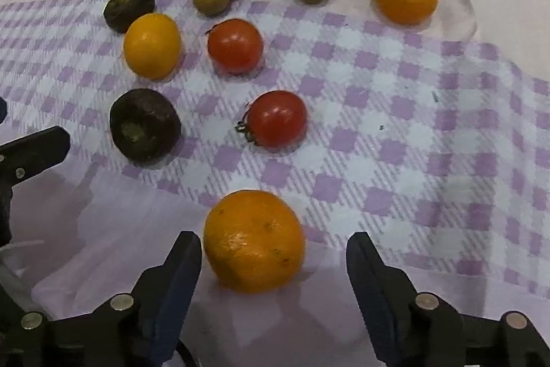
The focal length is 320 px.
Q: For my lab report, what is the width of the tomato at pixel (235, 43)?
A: Somewhere near 1.2 inches.
